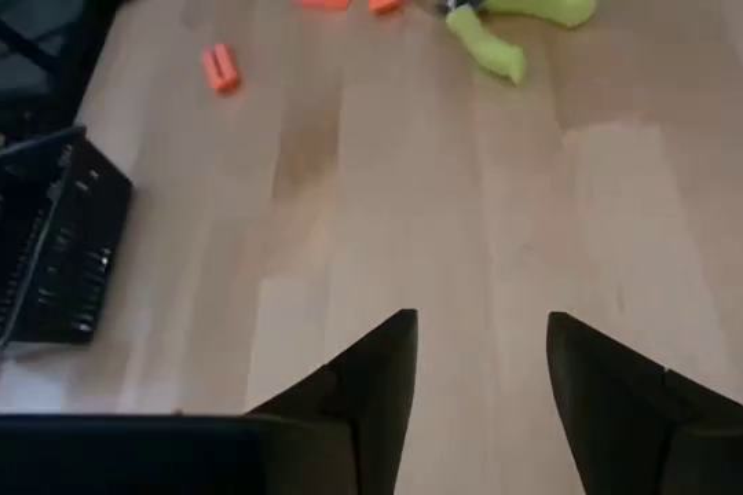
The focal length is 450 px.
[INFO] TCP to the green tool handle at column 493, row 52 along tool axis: 19.9 centimetres.
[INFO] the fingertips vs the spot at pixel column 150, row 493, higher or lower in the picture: Higher.
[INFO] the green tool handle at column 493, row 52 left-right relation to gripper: Right.
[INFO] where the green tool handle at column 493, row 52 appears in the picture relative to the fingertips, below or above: Above.
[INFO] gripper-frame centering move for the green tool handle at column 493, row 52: 2.2 centimetres to the right, 7.7 centimetres up.
